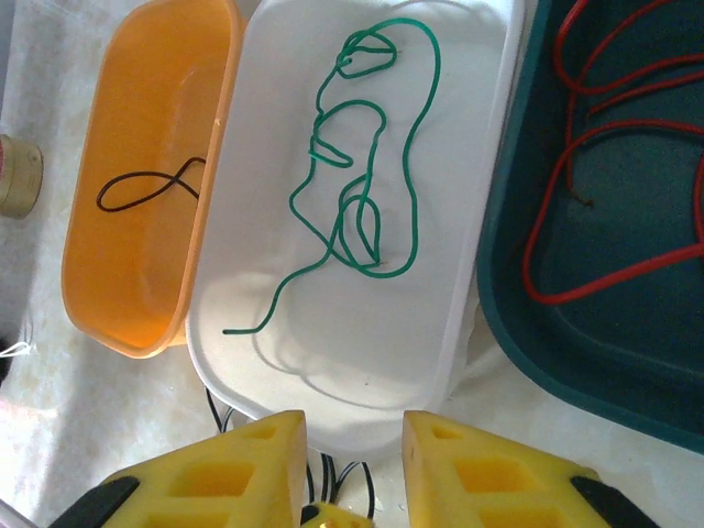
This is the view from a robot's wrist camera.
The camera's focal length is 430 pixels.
The segment joining the teal tray located at (638, 330) and the orange tray located at (165, 121) has a length of 38.6 cm.
The segment joining the spot at pixel (100, 107) and the spot at pixel (222, 382) has a length of 25.4 cm.
The segment joining the spot at pixel (396, 248) and the spot at pixel (171, 162) has a length of 23.8 cm.
